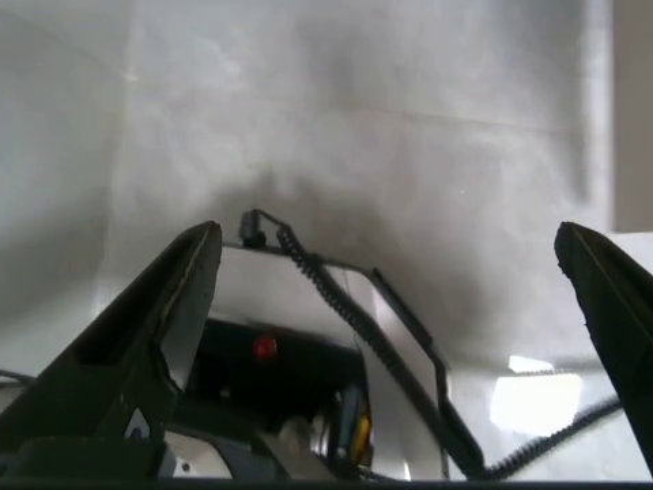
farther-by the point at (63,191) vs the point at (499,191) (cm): 11.5
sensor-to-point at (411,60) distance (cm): 75.5
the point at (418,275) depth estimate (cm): 75.5
